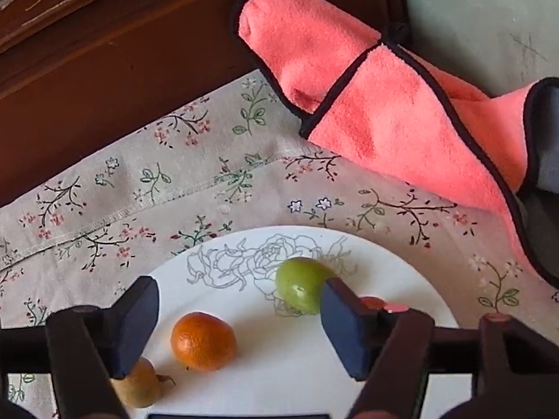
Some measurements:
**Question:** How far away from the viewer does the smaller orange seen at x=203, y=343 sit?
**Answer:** 21.5 cm

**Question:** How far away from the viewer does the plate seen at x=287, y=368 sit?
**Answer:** 21.9 cm

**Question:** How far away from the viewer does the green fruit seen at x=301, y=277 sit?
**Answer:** 22.8 cm

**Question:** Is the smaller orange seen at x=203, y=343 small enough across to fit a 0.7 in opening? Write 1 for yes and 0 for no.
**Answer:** 0

